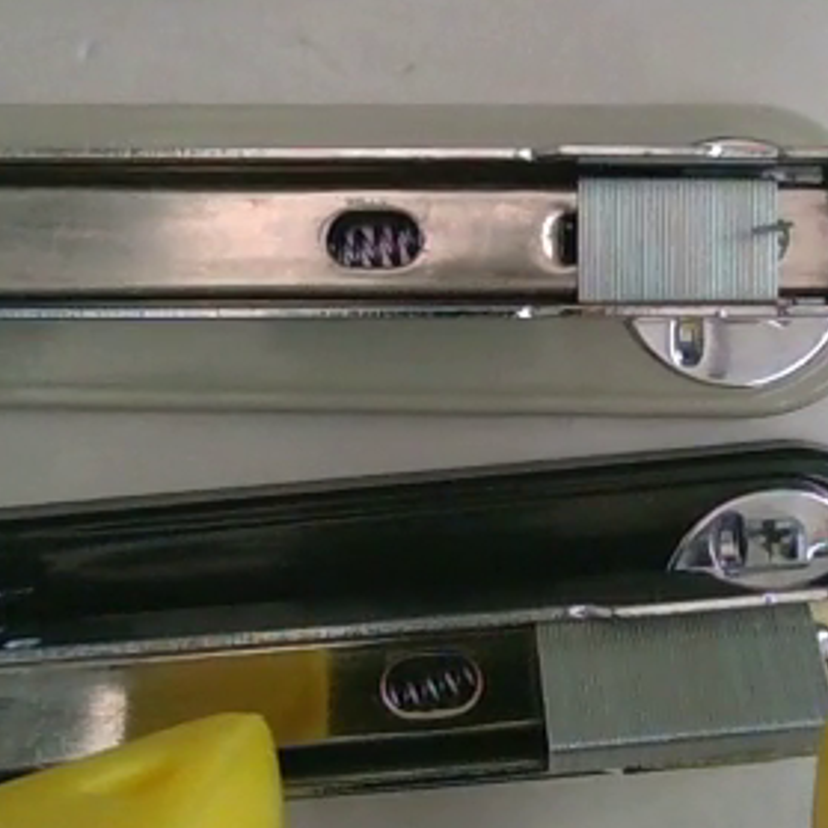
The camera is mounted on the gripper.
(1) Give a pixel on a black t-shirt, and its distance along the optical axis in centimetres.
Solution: not in frame
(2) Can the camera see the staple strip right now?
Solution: yes
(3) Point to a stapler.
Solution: 173,238
